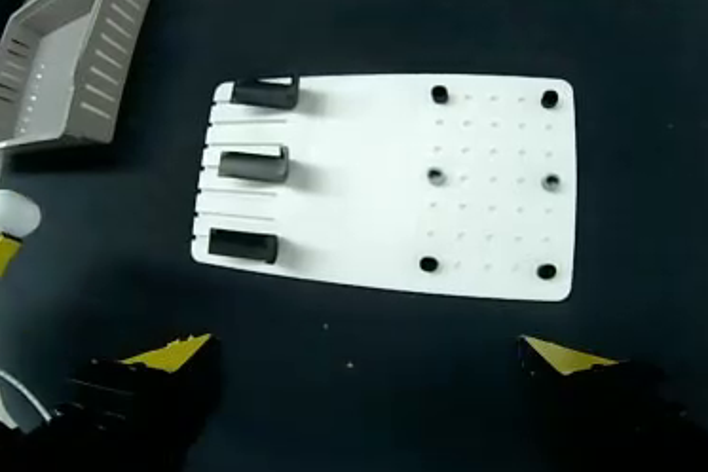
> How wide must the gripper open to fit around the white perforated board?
0.158 metres.
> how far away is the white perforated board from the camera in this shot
0.288 metres.
